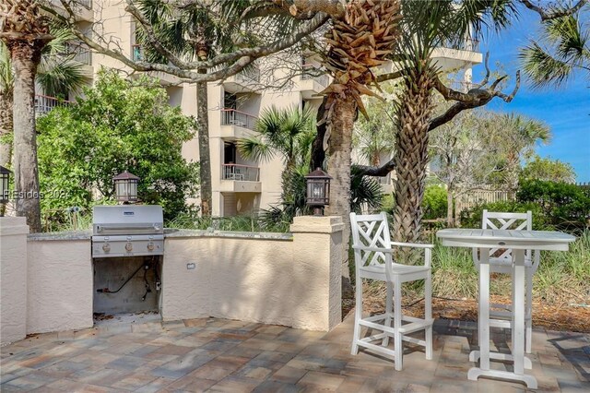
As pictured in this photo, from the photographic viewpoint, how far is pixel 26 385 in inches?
126

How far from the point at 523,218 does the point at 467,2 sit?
3817 mm

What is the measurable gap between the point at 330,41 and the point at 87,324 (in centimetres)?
440

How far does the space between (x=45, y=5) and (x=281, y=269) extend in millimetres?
5907

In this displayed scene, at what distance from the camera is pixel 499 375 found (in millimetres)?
3314

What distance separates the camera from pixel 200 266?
16.3 ft

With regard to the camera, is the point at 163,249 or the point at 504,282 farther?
the point at 504,282

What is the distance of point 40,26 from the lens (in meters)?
6.25

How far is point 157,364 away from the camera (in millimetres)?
3604

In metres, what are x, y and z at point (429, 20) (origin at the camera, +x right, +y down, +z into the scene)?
(1.84, -2.41, 5.86)

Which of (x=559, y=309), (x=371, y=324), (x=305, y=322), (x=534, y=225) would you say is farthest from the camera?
(x=534, y=225)

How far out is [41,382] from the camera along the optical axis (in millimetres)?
3262

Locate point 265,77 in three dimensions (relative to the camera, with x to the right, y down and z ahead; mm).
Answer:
(-749, -3057, 11008)

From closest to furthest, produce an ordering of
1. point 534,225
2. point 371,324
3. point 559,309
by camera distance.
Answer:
point 371,324
point 559,309
point 534,225

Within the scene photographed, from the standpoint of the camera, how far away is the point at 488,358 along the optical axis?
11.2 feet

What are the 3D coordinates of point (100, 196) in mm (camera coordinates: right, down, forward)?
(-4110, -10, 8992)

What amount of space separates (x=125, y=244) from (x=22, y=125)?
2956mm

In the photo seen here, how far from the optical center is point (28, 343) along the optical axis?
4129 mm

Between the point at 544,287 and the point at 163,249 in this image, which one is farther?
the point at 544,287

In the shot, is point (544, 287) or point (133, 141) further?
point (133, 141)

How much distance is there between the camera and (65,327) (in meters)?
4.46

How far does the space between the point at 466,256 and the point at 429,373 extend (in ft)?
11.7

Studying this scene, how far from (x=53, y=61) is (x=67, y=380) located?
10118mm
